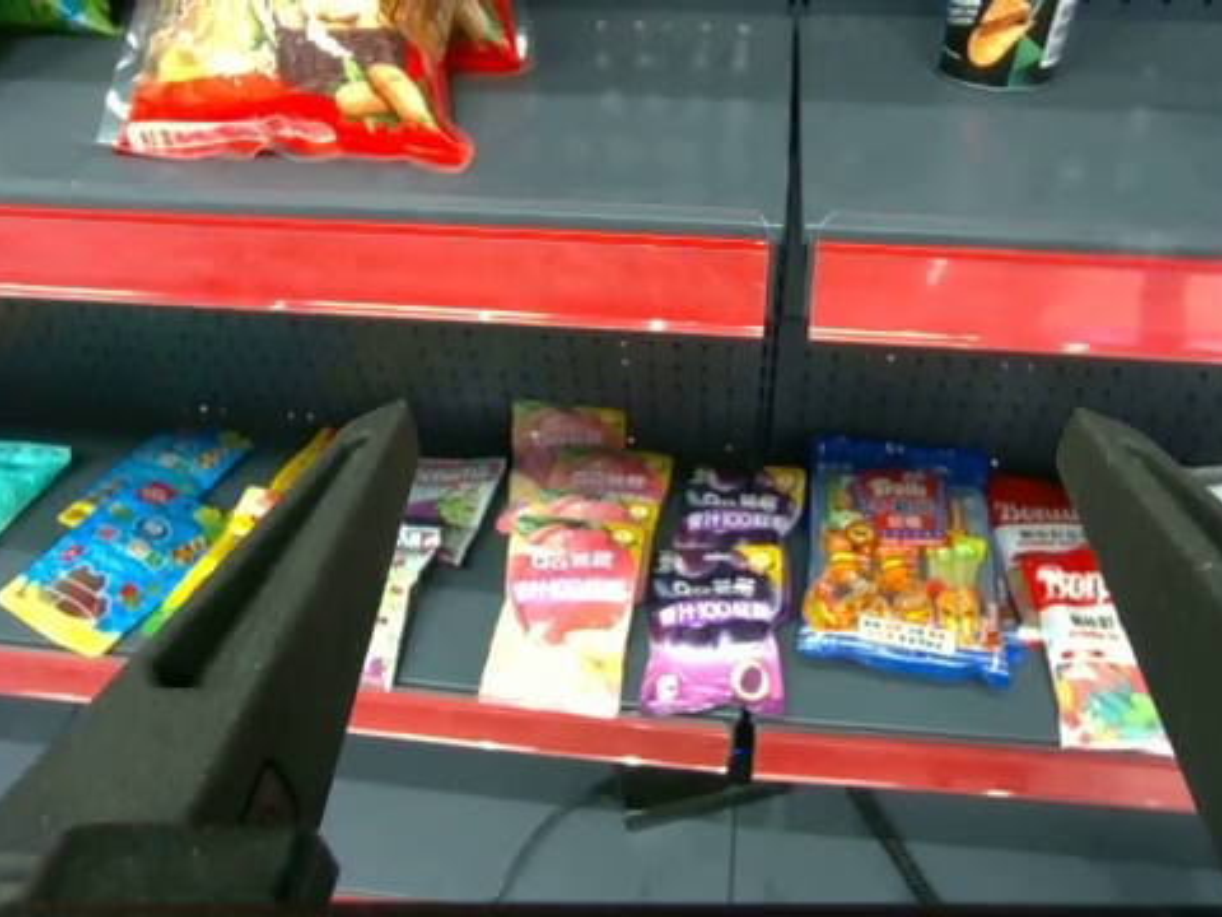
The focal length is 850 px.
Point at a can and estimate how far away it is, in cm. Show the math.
Pixel: (996, 64)
Edges: (943, 44), (1062, 44)
Size in pixels = 1062 − 943 = 119 px
Actual size ≈ 6.0 cm
Distance = focal length × actual size ÷ size in pixels = 850 × 6.0 ÷ 119 = 42.9 cm
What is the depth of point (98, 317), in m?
0.790
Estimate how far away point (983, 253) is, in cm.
33.4
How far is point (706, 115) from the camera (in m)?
0.431
